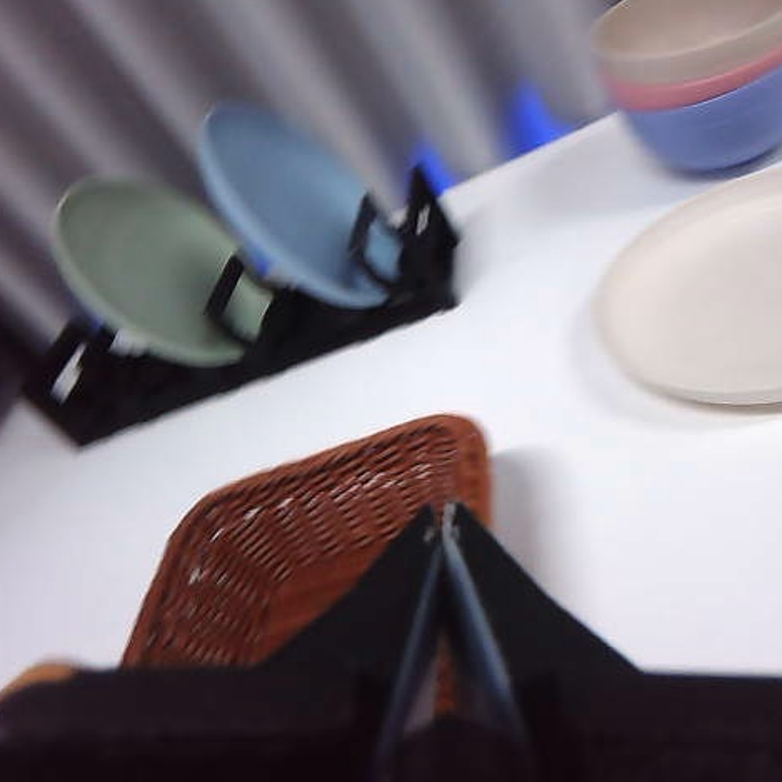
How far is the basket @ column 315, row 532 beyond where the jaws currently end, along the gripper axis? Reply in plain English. Ignoring sideways offset, the basket is ahead of the fingertips along the approach axis by 10.6 inches.
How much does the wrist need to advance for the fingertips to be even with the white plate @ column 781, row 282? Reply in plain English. To be level with the white plate, the gripper must still advance 12.9 inches.
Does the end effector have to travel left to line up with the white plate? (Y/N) N
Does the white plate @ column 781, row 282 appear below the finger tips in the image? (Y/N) N.
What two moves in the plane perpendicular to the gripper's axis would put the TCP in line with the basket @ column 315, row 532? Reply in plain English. The in-plane displacement from the gripper axis to the basket @ column 315, row 532 amounts to 2.9 inches to the left and 6.6 inches down.
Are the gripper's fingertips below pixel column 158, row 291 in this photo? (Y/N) Y.
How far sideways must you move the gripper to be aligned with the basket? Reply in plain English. I need to move sideways to line up with the basket, and the move is 2.9 inches to the left.
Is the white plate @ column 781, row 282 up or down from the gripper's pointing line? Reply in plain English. In gripper coordinates, pointing straight at the white plate @ column 781, row 282 requires the gripper to move down.
